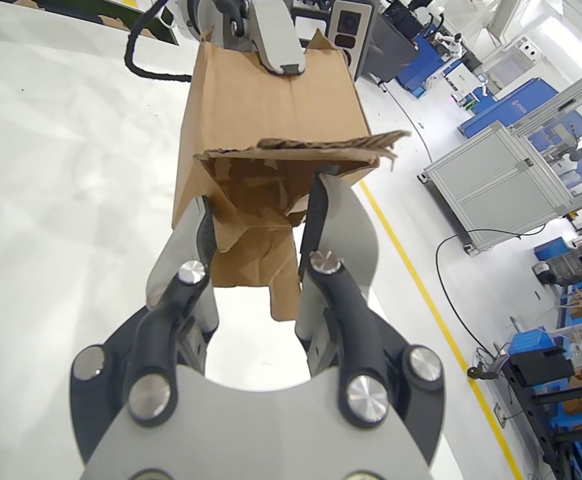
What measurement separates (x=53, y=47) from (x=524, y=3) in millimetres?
8557

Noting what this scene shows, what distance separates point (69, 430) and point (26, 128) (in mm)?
351

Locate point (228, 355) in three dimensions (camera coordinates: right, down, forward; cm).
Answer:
(-8.3, 14.7, 38.6)

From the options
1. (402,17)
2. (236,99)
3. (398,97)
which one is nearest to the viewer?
(236,99)

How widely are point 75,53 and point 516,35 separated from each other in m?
8.341

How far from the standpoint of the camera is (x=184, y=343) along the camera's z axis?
3.05 inches

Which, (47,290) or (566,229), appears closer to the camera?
(47,290)

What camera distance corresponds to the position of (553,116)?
249.0 cm

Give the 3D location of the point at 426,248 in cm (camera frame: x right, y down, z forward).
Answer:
(111.3, 6.9, 249.7)

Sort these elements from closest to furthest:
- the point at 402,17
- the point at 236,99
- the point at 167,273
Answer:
the point at 167,273
the point at 236,99
the point at 402,17

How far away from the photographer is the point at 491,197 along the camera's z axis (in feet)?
9.500

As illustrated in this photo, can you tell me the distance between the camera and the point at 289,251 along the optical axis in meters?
0.152

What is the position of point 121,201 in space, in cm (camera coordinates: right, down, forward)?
(-23.0, -5.0, 37.2)

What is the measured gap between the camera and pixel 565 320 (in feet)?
13.325

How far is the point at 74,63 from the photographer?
400 mm

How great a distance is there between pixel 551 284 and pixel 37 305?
606.0 centimetres

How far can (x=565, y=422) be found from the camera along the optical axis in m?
2.080

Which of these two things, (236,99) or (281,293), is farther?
(281,293)

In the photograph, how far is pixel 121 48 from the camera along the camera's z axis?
1.536ft

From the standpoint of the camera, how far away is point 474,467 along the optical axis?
1643mm

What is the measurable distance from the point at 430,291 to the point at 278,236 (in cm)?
230.4

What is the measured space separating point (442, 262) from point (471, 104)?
525.5 centimetres

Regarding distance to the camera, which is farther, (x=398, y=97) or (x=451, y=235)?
(x=398, y=97)
